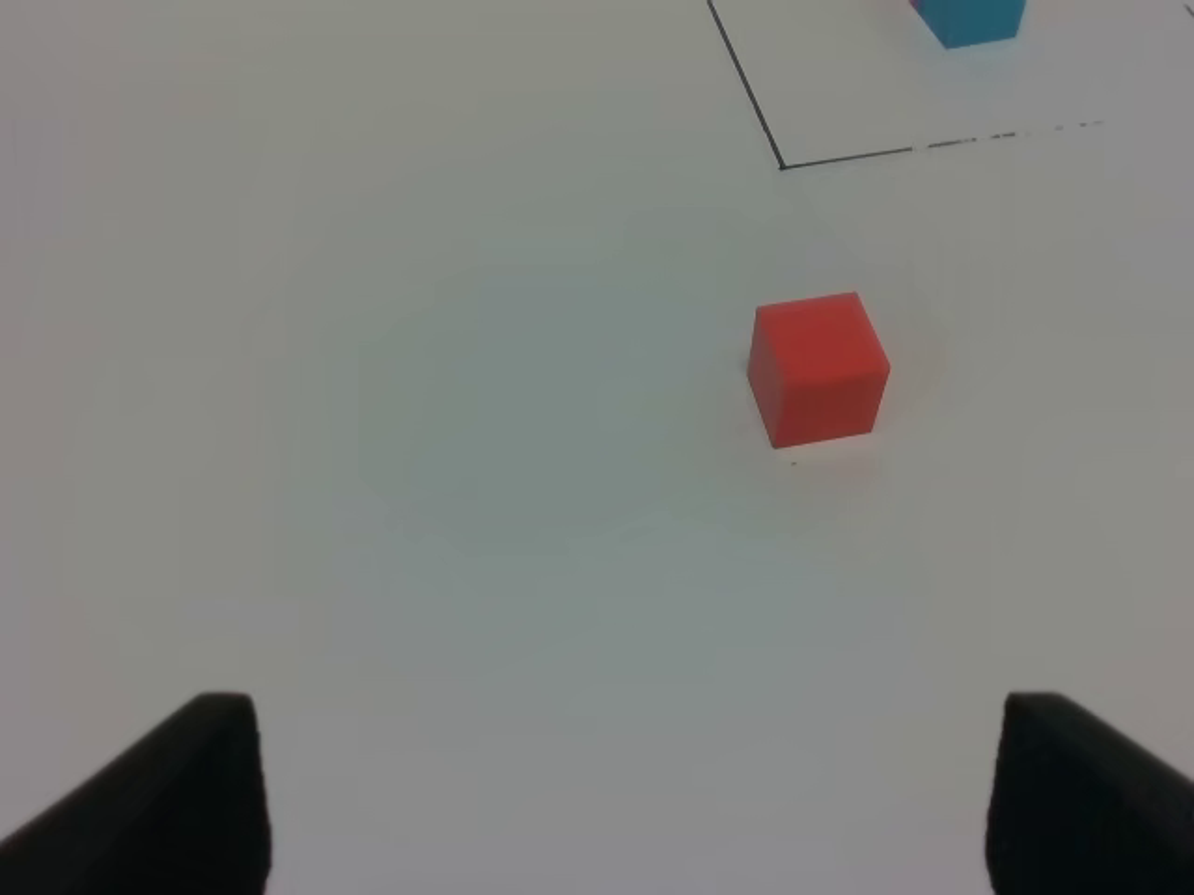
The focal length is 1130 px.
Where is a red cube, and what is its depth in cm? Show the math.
Location: (819, 366)
Edges: (806, 298), (830, 439)
Apparent size = √((830 - 806)² + (439 - 298)²) = 143 px
True size ≈ 5.6 cm
Depth = focal length × true size / apparent size = 1130 × 5.6 / 143 = 44.3 cm
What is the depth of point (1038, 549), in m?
0.412
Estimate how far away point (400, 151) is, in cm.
59.9
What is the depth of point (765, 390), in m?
0.452
